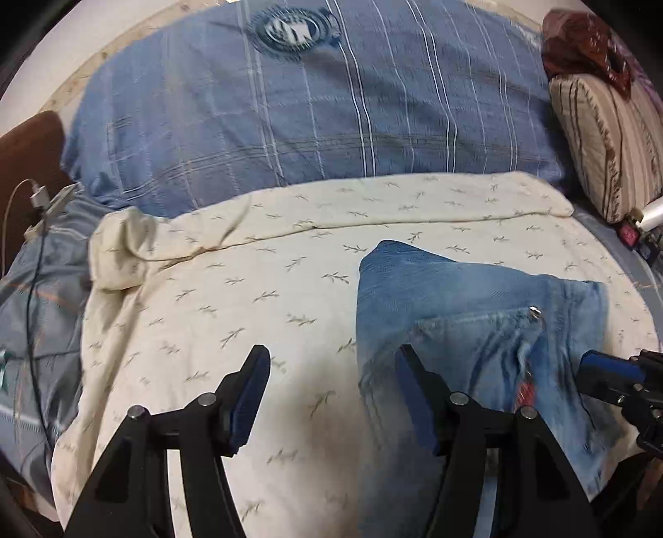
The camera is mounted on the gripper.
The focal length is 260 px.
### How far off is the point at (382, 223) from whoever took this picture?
Approx. 0.326 m

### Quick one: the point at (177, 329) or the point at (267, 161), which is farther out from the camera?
The point at (267, 161)

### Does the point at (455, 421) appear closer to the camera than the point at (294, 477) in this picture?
Yes

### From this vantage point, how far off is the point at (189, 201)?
Approx. 0.374 m

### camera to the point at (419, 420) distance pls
Approx. 0.077 m

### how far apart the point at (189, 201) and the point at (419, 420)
Approx. 0.448 m

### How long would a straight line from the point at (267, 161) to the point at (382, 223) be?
Approx. 0.210 m

